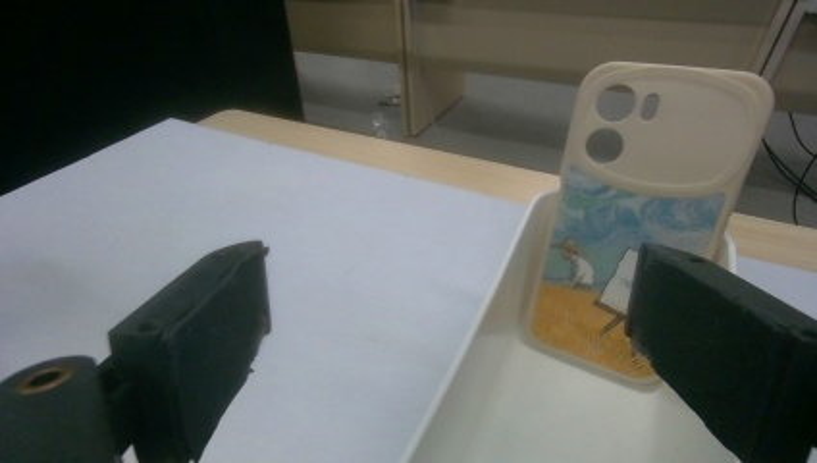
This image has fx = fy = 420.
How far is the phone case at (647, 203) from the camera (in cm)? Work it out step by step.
True size: about 16.7 cm
Endpoints: (605, 370), (683, 67)
Size in pixels = sqrt((683 - 605)^2 + (370 - 67)^2) = 313 px
Distance = focal length * true size / size in pixels = 420 * 16.7 / 313 = 22.4 cm
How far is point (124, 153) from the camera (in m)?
0.53
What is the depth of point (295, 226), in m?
0.39
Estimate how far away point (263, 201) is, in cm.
43.0
